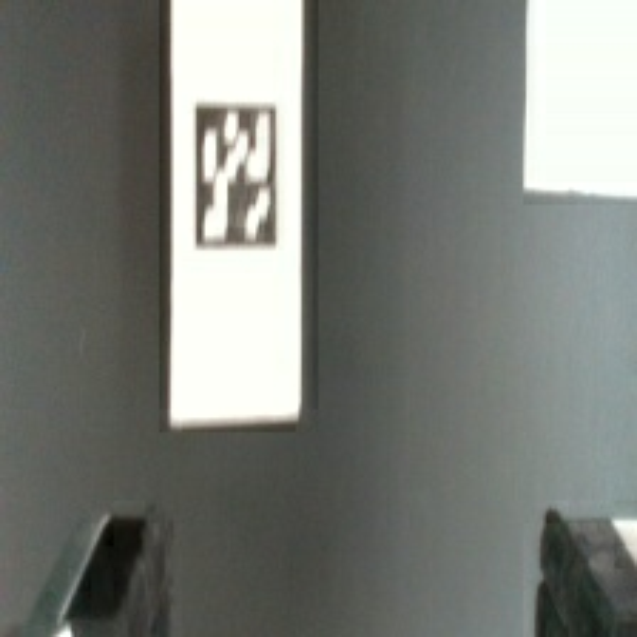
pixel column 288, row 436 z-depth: 139 mm
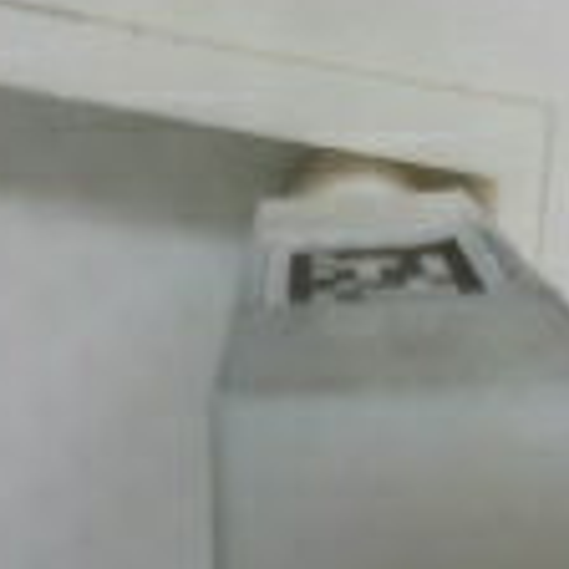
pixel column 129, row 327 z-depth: 153 mm
